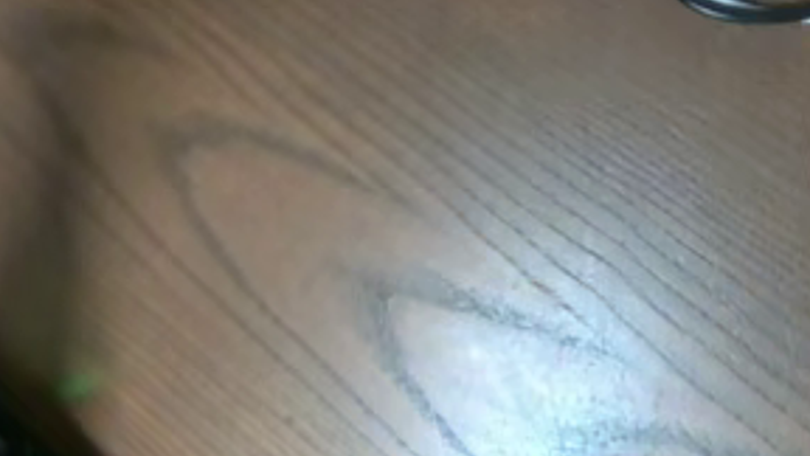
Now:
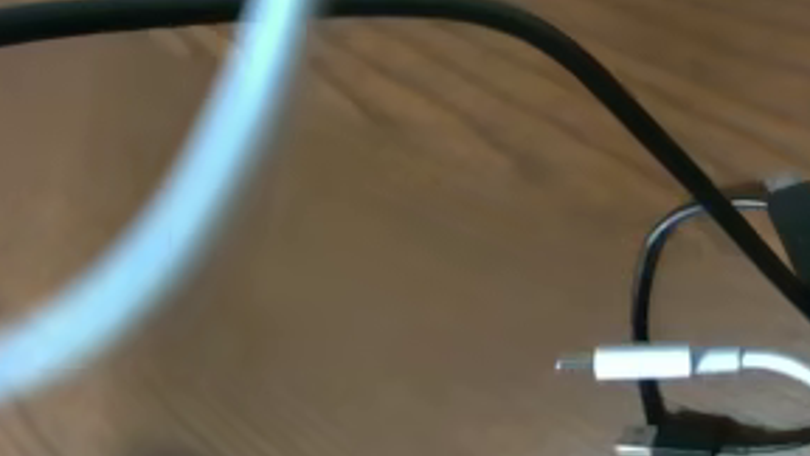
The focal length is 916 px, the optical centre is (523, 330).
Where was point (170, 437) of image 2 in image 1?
[66, 4]
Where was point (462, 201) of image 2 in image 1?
out of view
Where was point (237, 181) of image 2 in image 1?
out of view
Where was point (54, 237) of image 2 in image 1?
out of view
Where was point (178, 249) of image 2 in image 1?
out of view
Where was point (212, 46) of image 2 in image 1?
out of view
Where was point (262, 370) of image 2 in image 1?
out of view
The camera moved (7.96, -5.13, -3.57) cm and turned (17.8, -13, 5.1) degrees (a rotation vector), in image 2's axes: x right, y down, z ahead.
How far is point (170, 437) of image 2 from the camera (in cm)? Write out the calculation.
Same point in image 1: (66, 4)
Lens distortion: small
With the camera's turn undone = (66, 4) rotated by (-17.8, 13, -5.1) degrees = (308, 343)
Disparity in x = 308 - 170 = 138 px
Pixels from centre = 308 - 523 = -215 px
Depth = (focal length * move right - pixels from centre * move ahead) / disparity = (916 * 7.96 - (-215) * (-3.57)) / 138 = (7291.36 - 767.55) / 138 = 6523.81 / 138 = 47.3 cm
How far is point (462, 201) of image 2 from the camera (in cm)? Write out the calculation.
Same point in image 1: out of view, so can't triangulate
Estimated depth: about 37.1 cm
